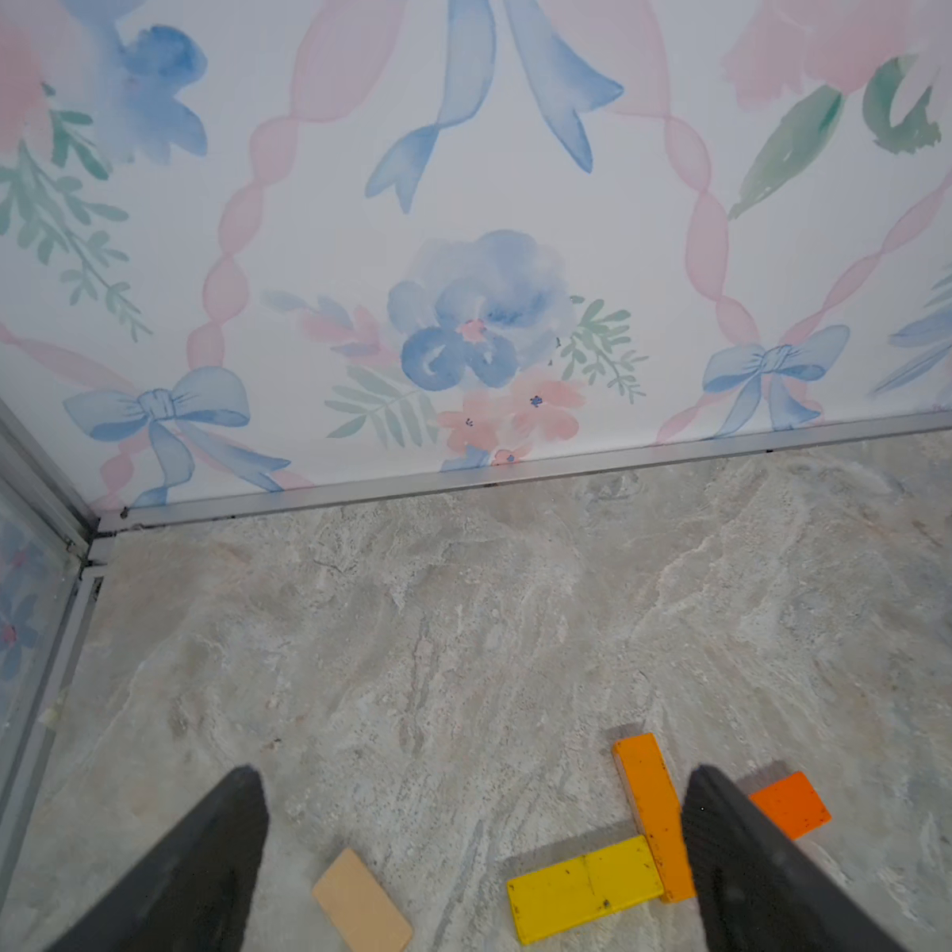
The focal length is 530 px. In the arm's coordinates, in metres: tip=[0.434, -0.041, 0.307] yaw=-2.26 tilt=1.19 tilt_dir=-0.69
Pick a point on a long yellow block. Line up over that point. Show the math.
Long yellow block: at (559, 897)
Where the gripper would land: (481, 925)
Offset right in the picture ≈ 0.046 m
Offset up in the picture ≈ 0.011 m
Picture right, in the arm's axes = (cos(yaw), sin(yaw)) = (cos(-2.26), sin(-2.26)) = (-0.636, -0.772)
Picture up, in the arm's axes = (-sin(yaw), cos(yaw)) = (0.772, -0.636)
Move = offset right · picture right + offset up · picture up = 0.046 · (-0.636, -0.772) + 0.011 · (0.772, -0.636) = (-0.021, -0.043) m
New position = tip + move = (0.434, -0.041) + (-0.021, -0.043) = (0.413, -0.084) m
Distance to move = √((-0.021)² + (-0.043)²) = 0.048 m
Already lined up (within 0.02 m)? 0.048 ≥ 0.02, so no
